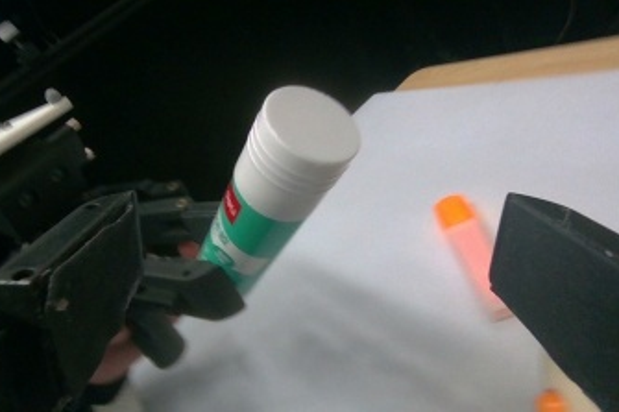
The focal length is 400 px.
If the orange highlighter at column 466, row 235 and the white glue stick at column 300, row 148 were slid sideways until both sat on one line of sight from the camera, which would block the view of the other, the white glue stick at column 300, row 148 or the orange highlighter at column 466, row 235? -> The white glue stick
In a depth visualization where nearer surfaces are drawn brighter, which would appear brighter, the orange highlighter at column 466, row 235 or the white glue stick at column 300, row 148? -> The white glue stick
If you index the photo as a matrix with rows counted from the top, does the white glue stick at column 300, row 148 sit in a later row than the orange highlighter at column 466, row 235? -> No
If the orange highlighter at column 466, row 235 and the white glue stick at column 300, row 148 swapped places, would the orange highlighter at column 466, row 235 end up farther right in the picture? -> No
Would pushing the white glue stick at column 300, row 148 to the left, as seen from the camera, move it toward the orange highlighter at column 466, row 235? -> No
